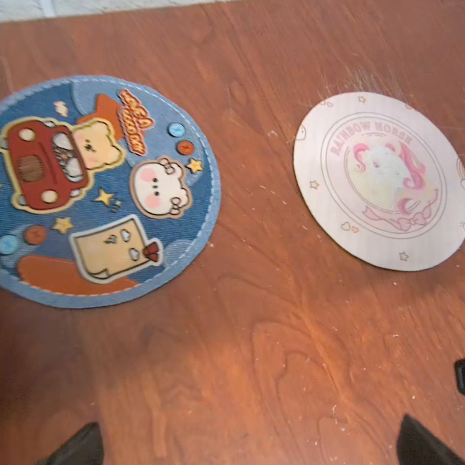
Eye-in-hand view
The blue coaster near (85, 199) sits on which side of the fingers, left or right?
left
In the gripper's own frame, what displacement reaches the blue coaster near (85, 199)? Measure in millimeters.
left 125 millimeters, up 24 millimeters, forward 155 millimeters
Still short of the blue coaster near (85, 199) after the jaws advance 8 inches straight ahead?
no
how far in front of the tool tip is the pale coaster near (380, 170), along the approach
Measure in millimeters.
221 millimeters
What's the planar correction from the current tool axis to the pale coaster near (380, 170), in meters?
right 0.118 meters, up 0.030 meters
